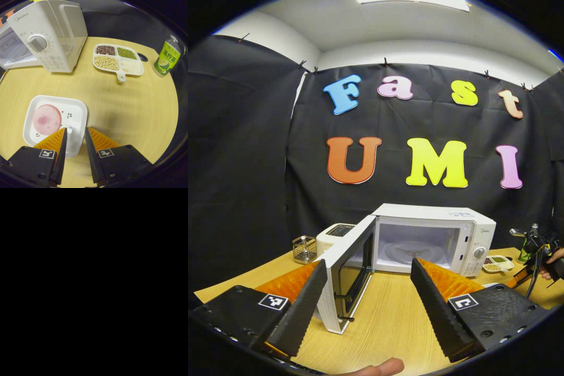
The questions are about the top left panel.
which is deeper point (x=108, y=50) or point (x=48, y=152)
Between point (x=108, y=50) and point (x=48, y=152), the more distant from the lens is point (x=108, y=50).

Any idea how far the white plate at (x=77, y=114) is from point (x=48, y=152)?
The Euclidean distance from the white plate at (x=77, y=114) to point (x=48, y=152) measures 4.4 inches.

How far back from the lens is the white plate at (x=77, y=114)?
The distance from the camera to the white plate at (x=77, y=114) is 6.4 inches.

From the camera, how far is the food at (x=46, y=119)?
The distance between the lens and the food at (x=46, y=119) is 6.0 inches.

